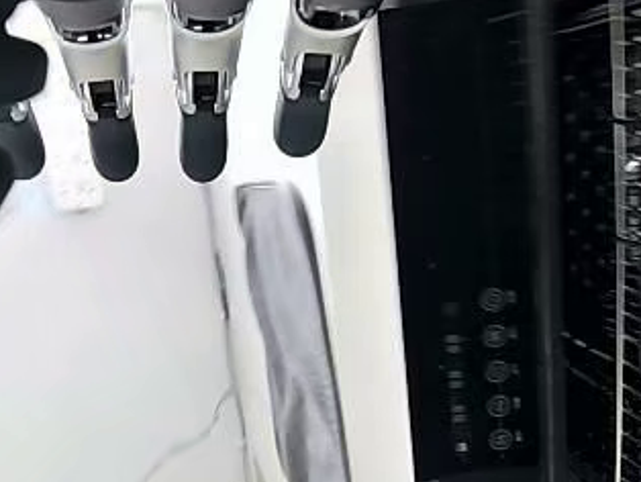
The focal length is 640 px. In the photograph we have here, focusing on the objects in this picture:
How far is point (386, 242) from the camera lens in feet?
1.079

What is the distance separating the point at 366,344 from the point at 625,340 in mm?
214

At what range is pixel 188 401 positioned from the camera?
86.3 centimetres

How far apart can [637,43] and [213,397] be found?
0.654 metres

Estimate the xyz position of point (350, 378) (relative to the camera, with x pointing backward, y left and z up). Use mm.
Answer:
(-333, -13, -69)

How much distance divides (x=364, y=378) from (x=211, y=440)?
0.605 meters

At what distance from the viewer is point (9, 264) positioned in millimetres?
744

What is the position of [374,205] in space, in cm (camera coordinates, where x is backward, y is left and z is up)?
(-32.1, -2.4, 1.7)

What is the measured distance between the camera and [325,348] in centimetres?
34.2

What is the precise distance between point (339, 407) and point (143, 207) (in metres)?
0.534

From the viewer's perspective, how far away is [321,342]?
345 mm

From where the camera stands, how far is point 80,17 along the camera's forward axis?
12.4 cm

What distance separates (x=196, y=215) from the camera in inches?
32.91

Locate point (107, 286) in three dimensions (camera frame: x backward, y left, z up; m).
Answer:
(-0.800, 0.274, -0.060)

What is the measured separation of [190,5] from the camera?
11.7 centimetres

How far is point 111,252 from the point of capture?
0.794 meters

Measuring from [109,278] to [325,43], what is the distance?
0.721 metres
